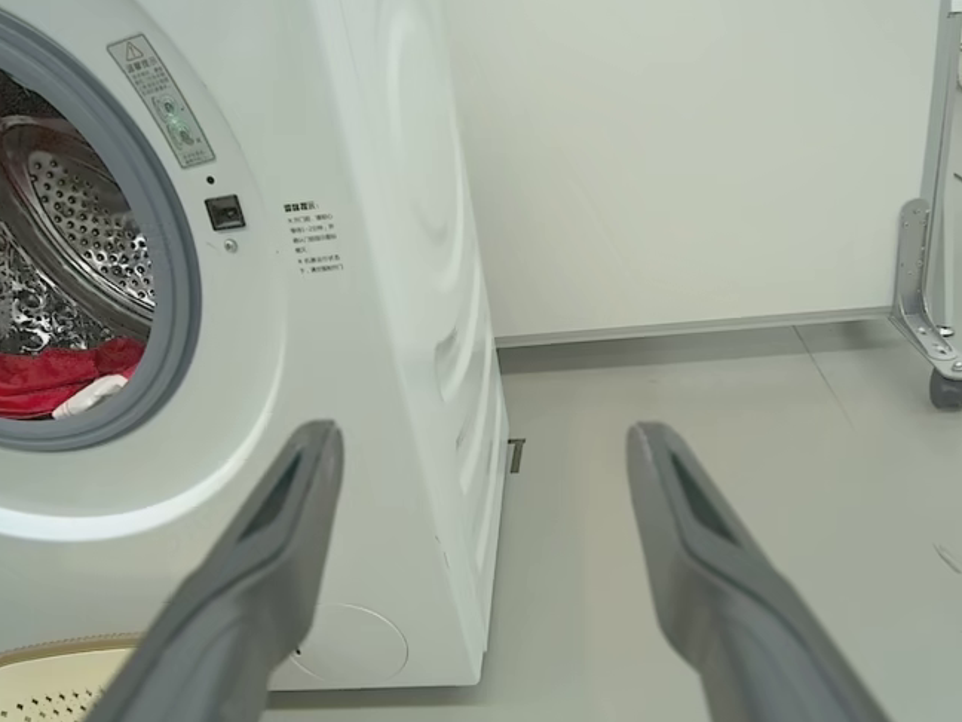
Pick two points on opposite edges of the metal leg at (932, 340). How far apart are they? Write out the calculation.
Actual span ~ 26.4 cm
Opposite edges: (899, 222), (951, 408)
Apparent span = sqrt((951 - 899)**2 + (408 - 222)**2) = 193 px
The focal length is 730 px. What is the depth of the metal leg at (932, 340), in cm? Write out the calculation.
Depth = focal length * actual span / apparent span = 730 * 26.4 / 193 = 99.9 cm
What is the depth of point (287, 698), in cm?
71.5
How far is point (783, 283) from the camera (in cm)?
104.0
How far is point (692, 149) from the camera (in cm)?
96.3
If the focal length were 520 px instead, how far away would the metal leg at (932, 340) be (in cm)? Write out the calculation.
Depth = focal length * actual span / apparent span = 520 * 26.4 / 193 = 71.1 cm
